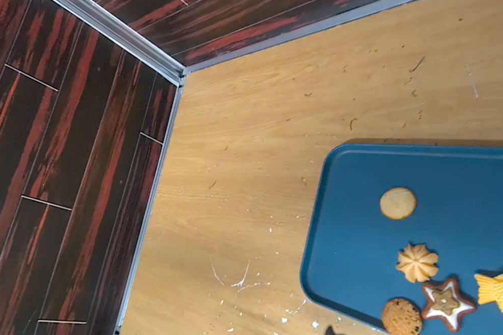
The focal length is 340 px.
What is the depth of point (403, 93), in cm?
48.5
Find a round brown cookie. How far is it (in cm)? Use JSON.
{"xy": [402, 315], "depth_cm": 39.1}
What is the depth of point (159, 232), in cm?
77.6
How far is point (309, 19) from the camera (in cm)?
65.8
